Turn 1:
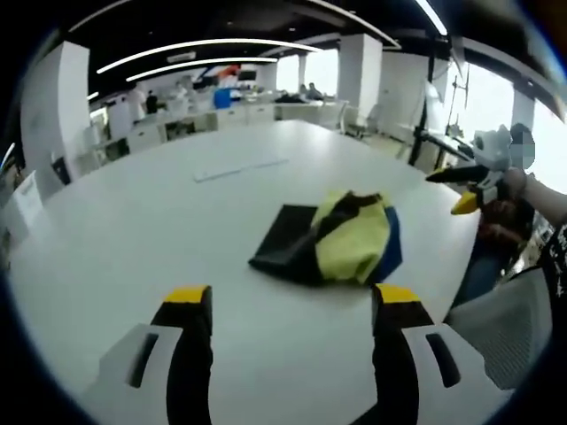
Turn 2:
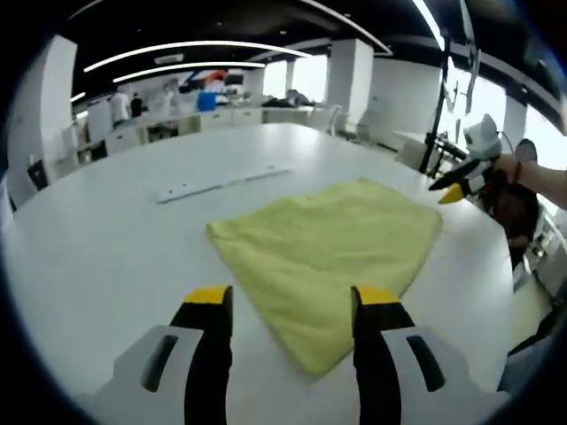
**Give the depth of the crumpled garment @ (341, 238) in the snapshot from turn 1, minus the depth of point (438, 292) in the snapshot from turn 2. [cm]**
9.7 cm

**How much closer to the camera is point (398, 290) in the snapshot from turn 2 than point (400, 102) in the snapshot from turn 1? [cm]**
327.7 cm

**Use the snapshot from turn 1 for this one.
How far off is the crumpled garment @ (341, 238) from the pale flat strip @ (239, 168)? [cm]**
around 37.7 cm

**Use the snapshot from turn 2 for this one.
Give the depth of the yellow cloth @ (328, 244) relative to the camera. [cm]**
around 22.9 cm

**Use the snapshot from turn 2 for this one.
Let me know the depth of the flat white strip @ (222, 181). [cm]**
around 34.8 cm

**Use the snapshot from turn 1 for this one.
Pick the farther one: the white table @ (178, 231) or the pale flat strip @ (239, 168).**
the pale flat strip

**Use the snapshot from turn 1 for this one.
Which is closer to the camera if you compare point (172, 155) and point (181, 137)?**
point (172, 155)

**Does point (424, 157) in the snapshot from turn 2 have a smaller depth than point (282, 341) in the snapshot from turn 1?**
nope

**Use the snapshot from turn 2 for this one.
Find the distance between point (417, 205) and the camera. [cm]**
around 33.5 cm

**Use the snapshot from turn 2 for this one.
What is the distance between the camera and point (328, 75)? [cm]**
around 395.8 cm

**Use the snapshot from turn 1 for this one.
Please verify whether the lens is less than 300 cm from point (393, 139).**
nope

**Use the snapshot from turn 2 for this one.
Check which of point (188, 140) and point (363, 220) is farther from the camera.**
point (188, 140)

